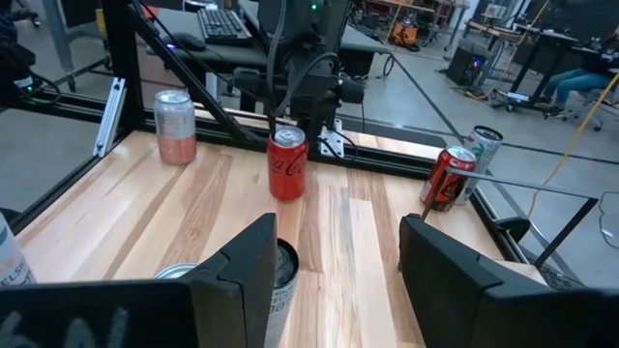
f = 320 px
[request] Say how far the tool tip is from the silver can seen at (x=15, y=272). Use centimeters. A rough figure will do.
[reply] 30cm
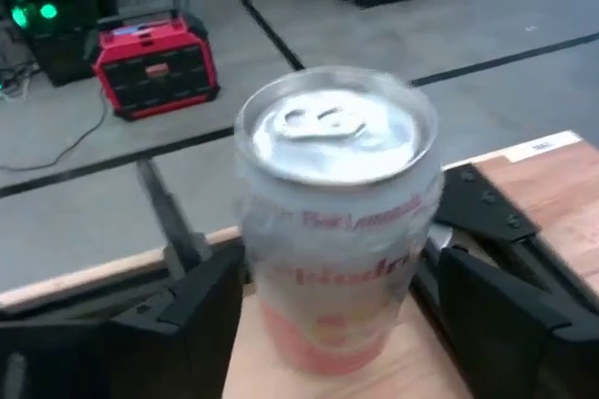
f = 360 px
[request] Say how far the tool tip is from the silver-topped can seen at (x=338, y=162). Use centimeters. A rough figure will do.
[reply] 4cm
